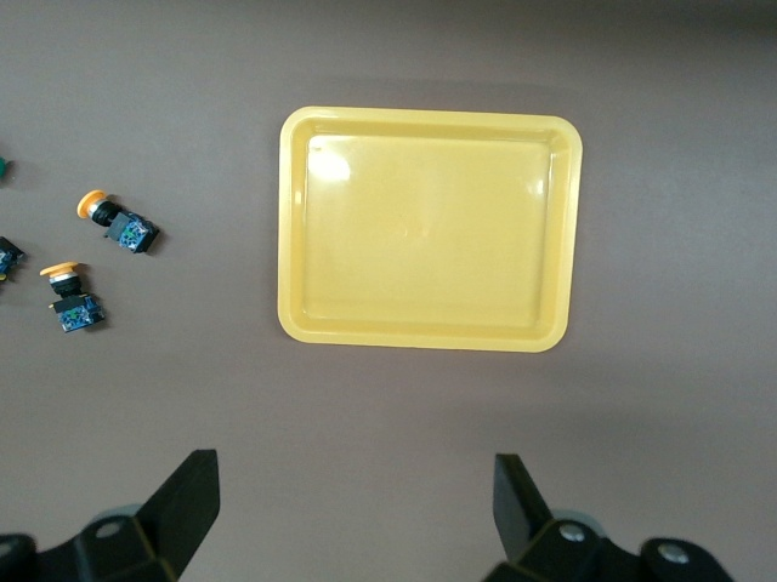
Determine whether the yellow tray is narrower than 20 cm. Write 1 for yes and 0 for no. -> 0
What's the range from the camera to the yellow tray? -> 55.7 cm from the camera.
